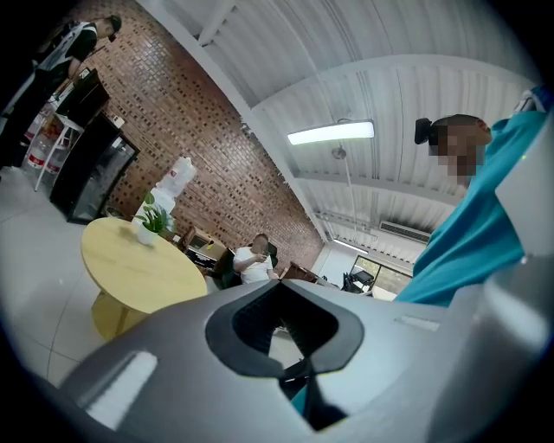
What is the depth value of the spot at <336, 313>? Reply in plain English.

The spot at <336, 313> appears at a camera distance of 5.6 cm.

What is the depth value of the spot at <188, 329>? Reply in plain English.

The spot at <188, 329> appears at a camera distance of 4.3 cm.

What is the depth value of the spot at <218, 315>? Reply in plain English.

The spot at <218, 315> appears at a camera distance of 5.5 cm.

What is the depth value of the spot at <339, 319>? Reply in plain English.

The spot at <339, 319> appears at a camera distance of 5.2 cm.

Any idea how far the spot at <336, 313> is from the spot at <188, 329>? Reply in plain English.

The estimated distance from the spot at <188, 329> to the spot at <336, 313> is 7.3 cm.

